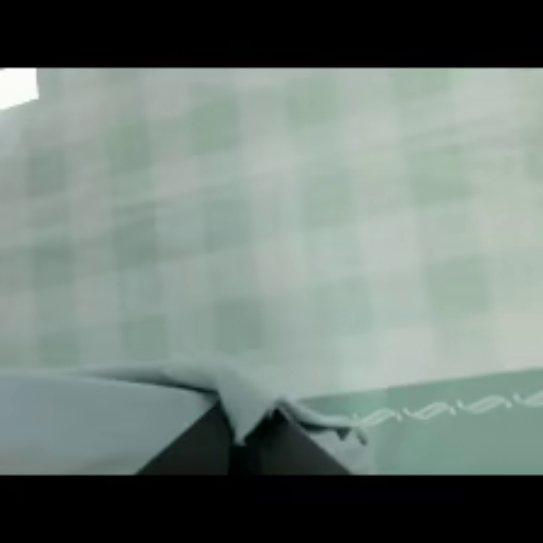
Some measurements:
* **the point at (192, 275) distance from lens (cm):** 44
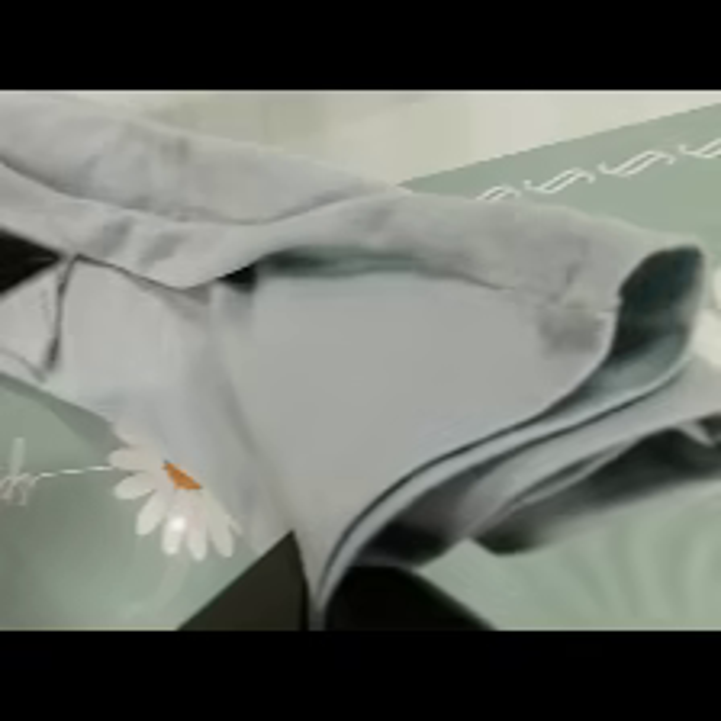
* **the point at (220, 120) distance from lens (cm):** 44
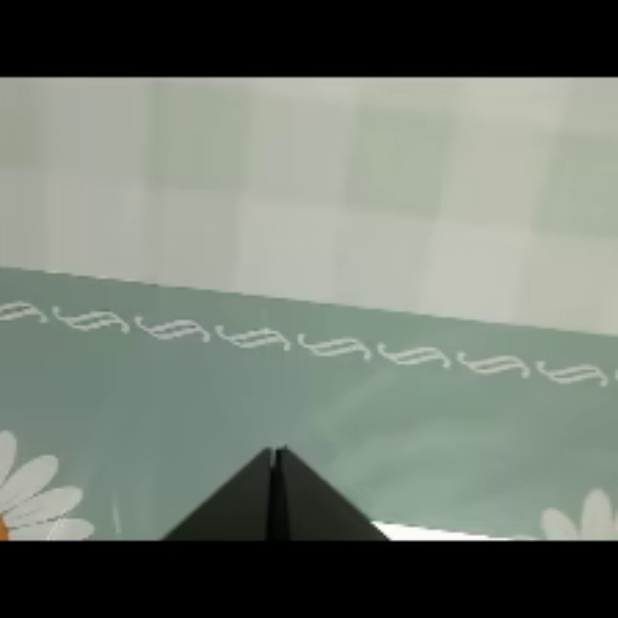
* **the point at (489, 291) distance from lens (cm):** 29
